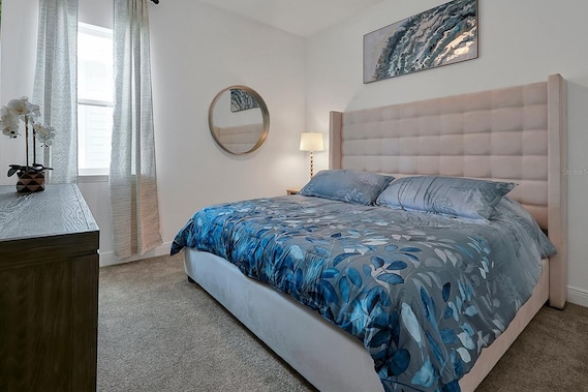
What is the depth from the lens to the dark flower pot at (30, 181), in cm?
167.7
